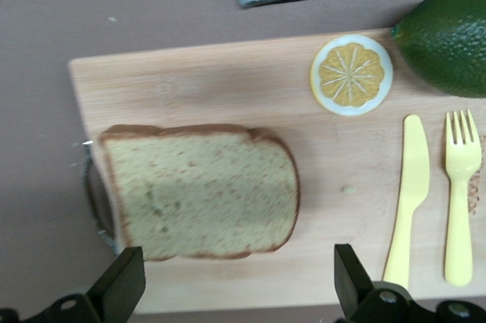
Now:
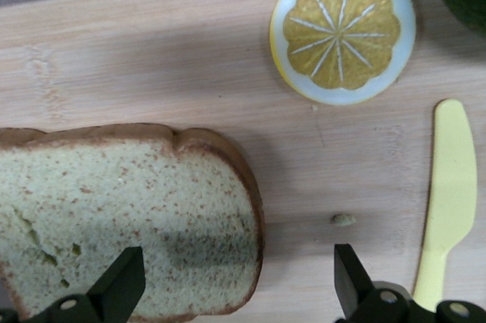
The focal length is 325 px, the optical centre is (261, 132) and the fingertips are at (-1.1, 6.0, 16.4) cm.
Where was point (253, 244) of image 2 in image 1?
[293, 201]
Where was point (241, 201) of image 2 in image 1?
[289, 172]
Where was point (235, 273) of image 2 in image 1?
[280, 221]
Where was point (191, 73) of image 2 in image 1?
[260, 94]
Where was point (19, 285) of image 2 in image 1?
[133, 231]
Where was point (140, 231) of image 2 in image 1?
[222, 192]
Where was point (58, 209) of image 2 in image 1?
[171, 176]
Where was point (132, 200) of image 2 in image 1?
[220, 171]
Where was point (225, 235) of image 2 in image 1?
[276, 195]
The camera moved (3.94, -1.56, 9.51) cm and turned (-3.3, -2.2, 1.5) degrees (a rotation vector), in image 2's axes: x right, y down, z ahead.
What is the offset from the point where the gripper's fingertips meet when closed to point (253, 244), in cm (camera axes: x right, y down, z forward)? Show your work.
In image 1: (293, 201)
Lens distortion: small
With the camera's turn undone = (293, 201) rotated by (3.3, 2.2, -1.5) degrees = (307, 181)
Disparity in y = 181 − 244 = -63 px
Pixels from centre = 181 − 132 = 49 px
Depth = (focal length × move down − pixels from centre × move ahead) / disparity = (325 × (-1.56) − 49 × 9.51) / (-63) = (-507 − 465.99) / (-63) = -972.99 / (-63) = 15.4 cm
Right of the camera = (x − centre x) × depth / focal length = (253 − 261) × 15.4 / 325 = -0.4 cm
Down from the camera = (y − centre y) × depth / focal length = (244 − 132) × 15.4 / 325 = 5.3 cm
Offset = (right, down, depth) − fingertips = (-0.4, 5.3, 15.4) − (-1.1, 6.0, 16.4) = (0.7, -0.7, -1.0) cm
If I closed now, would that point be between the fingertips? yes
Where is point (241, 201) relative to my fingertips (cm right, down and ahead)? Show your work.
In image 1: (289, 172)
Lens distortion: small
With the camera's turn undone = (289, 172) rotated by (3.3, 2.2, -1.5) degrees = (302, 152)
Disparity in x = 302 − 241 = 61 px
Pixels from centre = 302 − 261 = 41 px
Depth = (focal length × move right − pixels from centre × move ahead) / disparity = (325 × 3.94 − 41 × 9.51) / 61 = (1280.5 − 389.91) / 61 = 890.59 / 61 = 14.6 cm
Right of the camera = (x − centre x) × depth / focal length = (241 − 261) × 14.6 / 325 = -0.9 cm
Down from the camera = (y − centre y) × depth / focal length = (201 − 132) × 14.6 / 325 = 3.1 cm
Offset = (right, down, depth) − fingertips = (-0.9, 3.1, 14.6) − (-1.1, 6.0, 16.4) = (0.2, -2.9, -1.8) cm
If I closed now, would that point be between the fingertips? no
